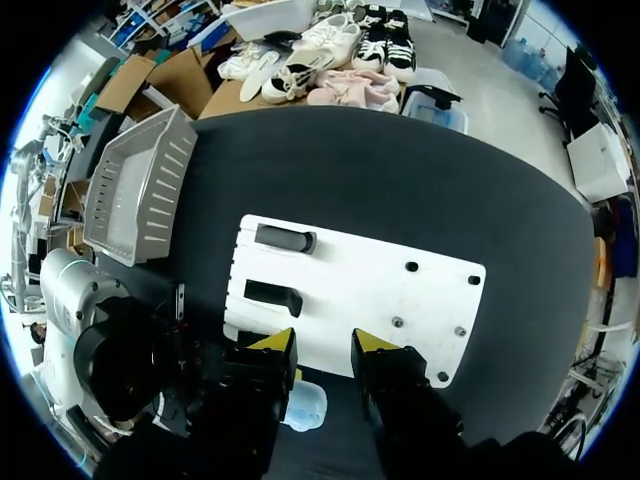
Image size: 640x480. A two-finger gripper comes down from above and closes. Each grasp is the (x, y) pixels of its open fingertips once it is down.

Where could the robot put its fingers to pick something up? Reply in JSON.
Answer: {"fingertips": [[285, 260], [293, 221]]}

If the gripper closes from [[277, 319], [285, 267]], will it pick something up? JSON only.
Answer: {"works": true}

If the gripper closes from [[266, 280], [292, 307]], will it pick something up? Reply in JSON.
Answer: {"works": false, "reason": "too_narrow"}

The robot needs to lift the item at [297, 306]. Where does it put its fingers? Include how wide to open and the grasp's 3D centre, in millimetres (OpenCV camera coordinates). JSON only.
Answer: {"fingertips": [[275, 311], [282, 275]], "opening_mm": 42, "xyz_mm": [-49, 46, 220]}

